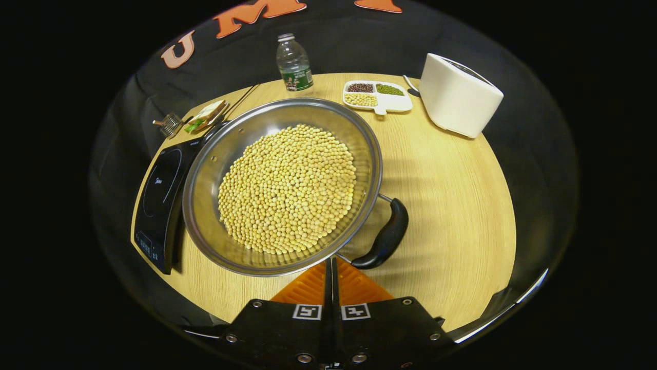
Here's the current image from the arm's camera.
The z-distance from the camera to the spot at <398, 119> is 11.1 inches.
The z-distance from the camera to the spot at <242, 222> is 7.7 inches.
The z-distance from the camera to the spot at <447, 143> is 9.5 inches.
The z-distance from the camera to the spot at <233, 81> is 18.3 inches.
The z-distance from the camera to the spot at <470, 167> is 8.3 inches.
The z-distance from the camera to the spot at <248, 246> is 7.0 inches.
